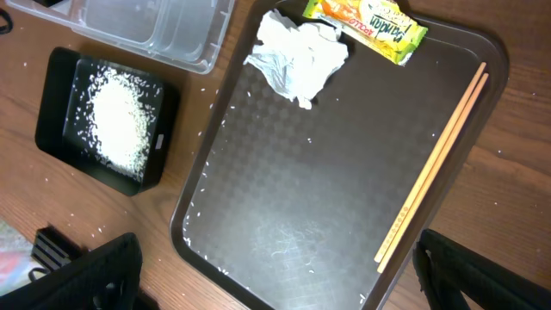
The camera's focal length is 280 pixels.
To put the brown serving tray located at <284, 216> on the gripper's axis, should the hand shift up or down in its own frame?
Down
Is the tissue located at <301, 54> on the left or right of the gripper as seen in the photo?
Right
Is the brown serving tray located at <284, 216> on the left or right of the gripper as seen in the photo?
Right
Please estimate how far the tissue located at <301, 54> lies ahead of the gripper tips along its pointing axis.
Around 27.5 centimeters
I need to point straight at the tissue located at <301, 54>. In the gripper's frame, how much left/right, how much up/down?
3.2 centimeters right / 4.1 centimeters up
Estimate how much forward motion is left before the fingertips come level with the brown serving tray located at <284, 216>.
Around 22.9 centimeters
